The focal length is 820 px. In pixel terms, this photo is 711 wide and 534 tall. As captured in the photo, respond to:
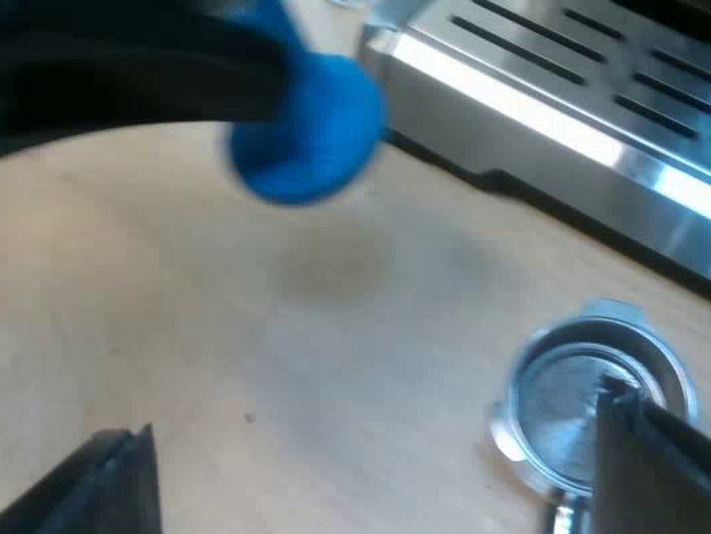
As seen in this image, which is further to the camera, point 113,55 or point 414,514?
point 414,514

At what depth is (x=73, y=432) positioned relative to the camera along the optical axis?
322mm

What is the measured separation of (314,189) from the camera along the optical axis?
0.798 ft

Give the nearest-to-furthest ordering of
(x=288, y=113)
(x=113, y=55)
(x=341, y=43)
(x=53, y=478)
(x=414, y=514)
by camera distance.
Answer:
1. (x=53, y=478)
2. (x=113, y=55)
3. (x=288, y=113)
4. (x=414, y=514)
5. (x=341, y=43)

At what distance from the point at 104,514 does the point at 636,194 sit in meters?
0.267

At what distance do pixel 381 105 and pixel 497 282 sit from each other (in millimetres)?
125

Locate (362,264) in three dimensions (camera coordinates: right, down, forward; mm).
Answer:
(3, -1, 357)

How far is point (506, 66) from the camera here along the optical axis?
0.339 m

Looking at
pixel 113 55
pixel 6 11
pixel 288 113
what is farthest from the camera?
pixel 288 113

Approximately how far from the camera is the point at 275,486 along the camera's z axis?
30.8cm

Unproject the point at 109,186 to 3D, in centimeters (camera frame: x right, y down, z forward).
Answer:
(-11.3, -3.7, 38.4)

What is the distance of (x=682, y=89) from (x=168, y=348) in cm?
23.2

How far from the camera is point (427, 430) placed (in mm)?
317

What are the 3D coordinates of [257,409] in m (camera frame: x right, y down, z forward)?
(-0.039, 0.056, 0.324)

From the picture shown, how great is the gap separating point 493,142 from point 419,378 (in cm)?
10.2

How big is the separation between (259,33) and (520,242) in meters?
0.192

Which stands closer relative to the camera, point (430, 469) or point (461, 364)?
point (430, 469)

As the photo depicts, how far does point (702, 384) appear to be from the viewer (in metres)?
0.323

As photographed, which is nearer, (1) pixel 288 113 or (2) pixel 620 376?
(1) pixel 288 113

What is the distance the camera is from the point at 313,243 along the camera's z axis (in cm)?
36.4

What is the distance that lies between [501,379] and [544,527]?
0.059 metres

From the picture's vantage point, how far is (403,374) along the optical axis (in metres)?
0.330

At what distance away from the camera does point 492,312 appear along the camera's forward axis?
0.343 metres
